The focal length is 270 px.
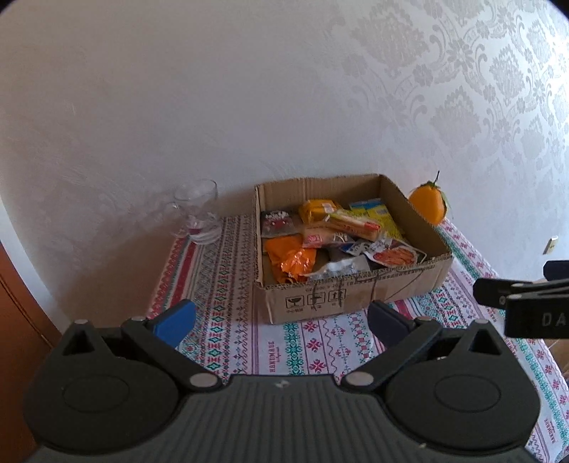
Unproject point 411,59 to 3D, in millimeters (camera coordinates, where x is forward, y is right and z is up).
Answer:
(373, 247, 339)

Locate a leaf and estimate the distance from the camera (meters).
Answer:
[446,201], 0.438 meters

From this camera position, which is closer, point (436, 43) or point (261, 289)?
point (261, 289)

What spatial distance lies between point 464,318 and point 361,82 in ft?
1.374

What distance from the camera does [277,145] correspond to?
0.459 m

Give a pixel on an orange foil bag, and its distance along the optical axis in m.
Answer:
(290, 258), 0.361 m

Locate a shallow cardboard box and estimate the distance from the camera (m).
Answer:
(352, 297), 0.300 m

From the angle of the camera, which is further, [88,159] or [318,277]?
[88,159]

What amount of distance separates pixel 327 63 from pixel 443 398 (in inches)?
18.75

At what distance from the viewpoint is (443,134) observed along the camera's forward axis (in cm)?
46.3

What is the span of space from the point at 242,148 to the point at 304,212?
16.1cm

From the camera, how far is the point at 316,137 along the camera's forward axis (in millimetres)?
456

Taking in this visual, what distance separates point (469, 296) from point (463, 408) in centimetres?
36.8

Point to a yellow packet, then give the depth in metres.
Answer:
(356, 222), 0.377 metres

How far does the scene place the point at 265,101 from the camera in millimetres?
411

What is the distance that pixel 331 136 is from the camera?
0.457 meters

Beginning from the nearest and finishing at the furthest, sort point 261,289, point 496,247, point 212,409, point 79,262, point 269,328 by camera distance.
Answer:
point 212,409 < point 261,289 < point 269,328 < point 79,262 < point 496,247

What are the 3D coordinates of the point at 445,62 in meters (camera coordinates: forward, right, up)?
(0.371, 0.330, 0.356)

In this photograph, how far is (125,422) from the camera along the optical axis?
0.040m

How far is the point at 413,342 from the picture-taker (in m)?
0.075

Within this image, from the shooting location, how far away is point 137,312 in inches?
26.15
